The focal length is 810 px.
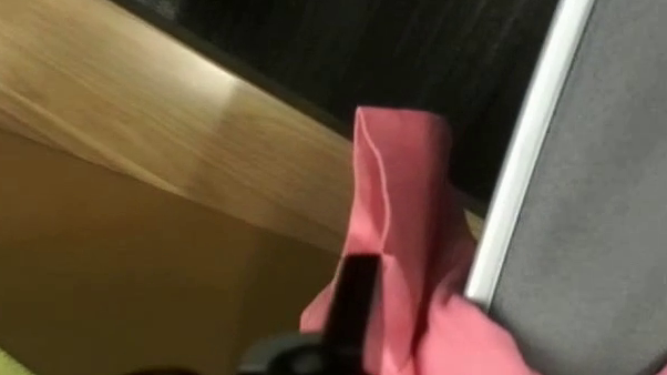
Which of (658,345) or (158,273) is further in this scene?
(158,273)

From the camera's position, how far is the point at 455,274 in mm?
254

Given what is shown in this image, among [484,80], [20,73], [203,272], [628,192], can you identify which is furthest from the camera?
[484,80]

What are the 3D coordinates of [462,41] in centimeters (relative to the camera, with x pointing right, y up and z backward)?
(20.7, 23.3, -128.0)

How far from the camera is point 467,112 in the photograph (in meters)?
1.31

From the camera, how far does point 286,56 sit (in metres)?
1.39

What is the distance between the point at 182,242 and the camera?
59.4cm

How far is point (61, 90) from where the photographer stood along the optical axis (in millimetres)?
661

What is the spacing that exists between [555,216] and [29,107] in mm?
552

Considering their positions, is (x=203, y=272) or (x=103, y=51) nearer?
(x=203, y=272)

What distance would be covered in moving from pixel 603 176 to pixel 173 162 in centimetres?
48.5

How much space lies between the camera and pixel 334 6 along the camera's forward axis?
1.33m

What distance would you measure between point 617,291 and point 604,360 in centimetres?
2.1

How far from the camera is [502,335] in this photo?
22.3cm

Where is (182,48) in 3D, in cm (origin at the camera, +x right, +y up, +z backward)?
(-10.9, 10.3, -61.8)

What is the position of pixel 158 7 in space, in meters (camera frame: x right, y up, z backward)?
(-0.293, 0.309, -1.442)

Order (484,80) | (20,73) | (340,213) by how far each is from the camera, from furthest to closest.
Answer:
(484,80) > (20,73) > (340,213)

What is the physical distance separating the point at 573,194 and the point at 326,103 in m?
1.19

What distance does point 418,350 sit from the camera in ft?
0.80

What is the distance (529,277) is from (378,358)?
0.09 meters

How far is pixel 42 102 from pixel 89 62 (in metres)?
0.06

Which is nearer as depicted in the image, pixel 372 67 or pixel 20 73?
pixel 20 73

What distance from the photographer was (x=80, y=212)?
60.0 centimetres
